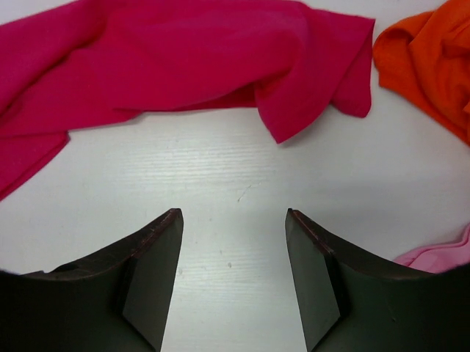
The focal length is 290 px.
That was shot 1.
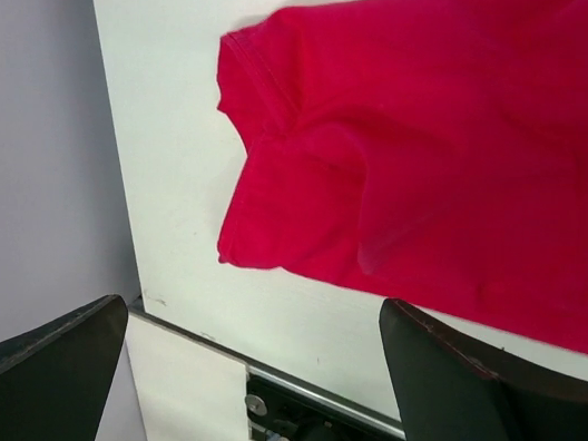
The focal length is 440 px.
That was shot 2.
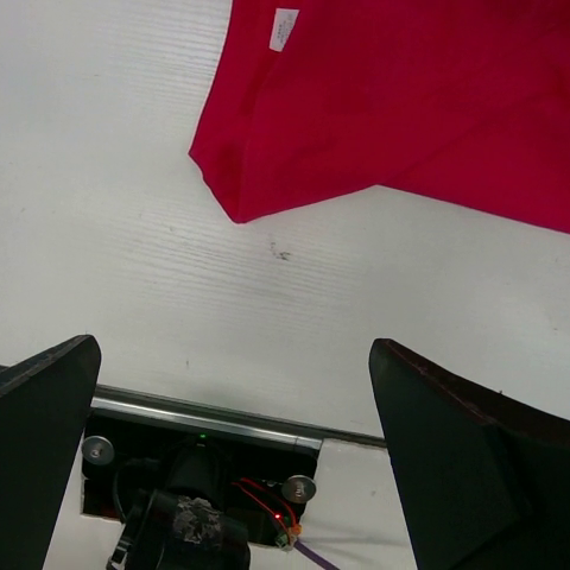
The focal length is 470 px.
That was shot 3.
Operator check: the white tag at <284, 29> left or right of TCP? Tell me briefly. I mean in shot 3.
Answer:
Should be right.
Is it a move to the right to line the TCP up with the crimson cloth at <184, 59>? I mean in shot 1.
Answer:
nope
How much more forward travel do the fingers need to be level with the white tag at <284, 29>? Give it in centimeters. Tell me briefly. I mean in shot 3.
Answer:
About 23.0 cm, forward only.
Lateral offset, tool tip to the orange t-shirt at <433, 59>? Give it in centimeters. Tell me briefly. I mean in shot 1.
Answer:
That's 17.5 cm right.
